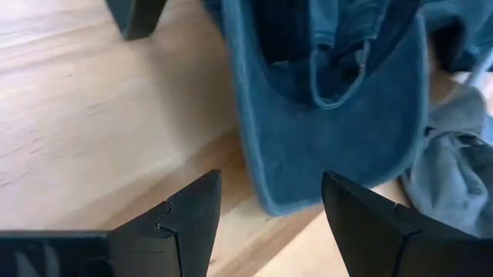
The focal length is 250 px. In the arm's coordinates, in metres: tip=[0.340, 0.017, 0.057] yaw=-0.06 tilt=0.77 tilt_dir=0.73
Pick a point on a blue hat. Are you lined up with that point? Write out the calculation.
Blue hat: pixel (329, 60)
Going straight down, the gripper lands at: (206, 184)
Gap right in the image: about 0.076 m
Gap up in the image: about 0.090 m
Image right, in the arm's axes = (cos(yaw), sin(yaw)) = (cos(-0.06), sin(-0.06)) = (0.998, -0.060)
Image up, in the arm's axes = (-sin(yaw), cos(yaw)) = (0.060, 0.998)
Move = gap right * image right + gap up * image up = 0.076 * (0.998, -0.060) + 0.090 * (0.060, 0.998) = (0.081, 0.085) m
Target = tip + move = (0.340, 0.017) + (0.081, 0.085) = (0.421, 0.102) m
Distance to move = sqrt(0.081^2 + 0.085^2) = 0.117 m
Lined up (within 0.02 m)? 0.117 >= 0.02, so no
